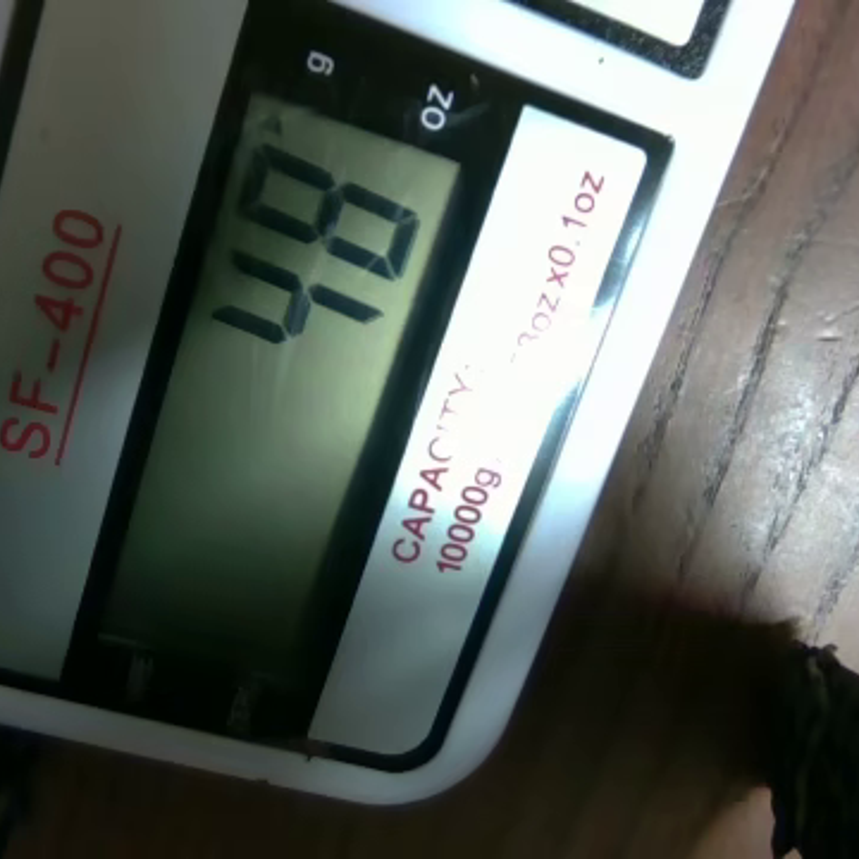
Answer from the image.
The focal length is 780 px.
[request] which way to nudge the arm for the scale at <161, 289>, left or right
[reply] left
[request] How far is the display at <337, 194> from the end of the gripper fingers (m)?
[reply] 0.061
